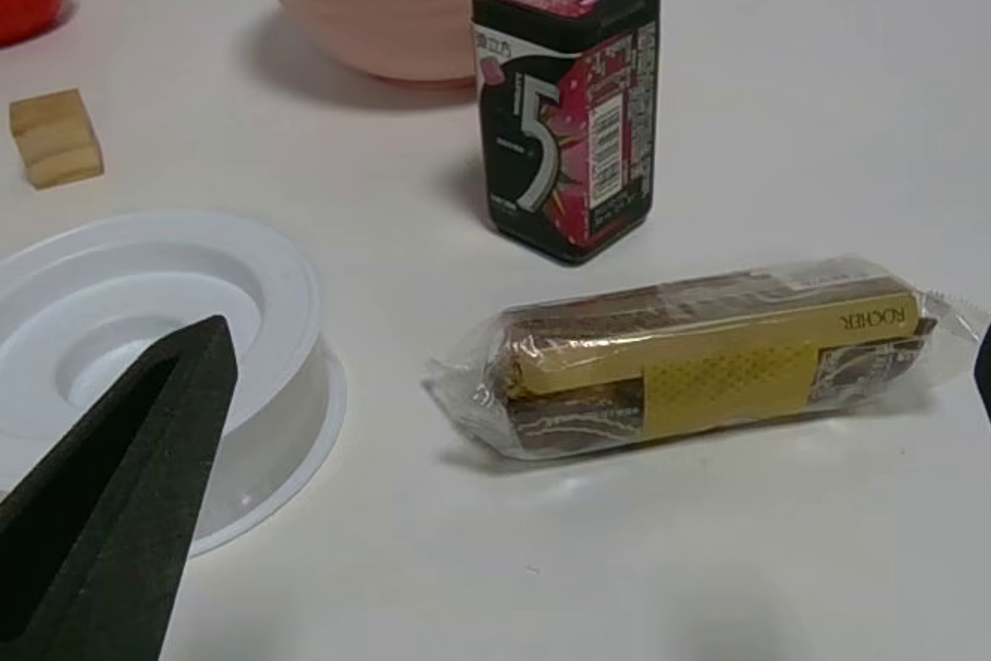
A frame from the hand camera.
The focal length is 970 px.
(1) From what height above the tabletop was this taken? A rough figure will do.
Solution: 0.18 m
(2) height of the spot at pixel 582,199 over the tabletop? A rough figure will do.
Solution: 0.03 m
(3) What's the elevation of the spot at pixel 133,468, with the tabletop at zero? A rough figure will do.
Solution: 0.12 m
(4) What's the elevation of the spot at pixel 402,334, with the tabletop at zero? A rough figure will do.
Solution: 0.00 m
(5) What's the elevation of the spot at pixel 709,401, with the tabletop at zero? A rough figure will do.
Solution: 0.02 m
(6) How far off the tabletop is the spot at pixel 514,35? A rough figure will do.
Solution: 0.07 m
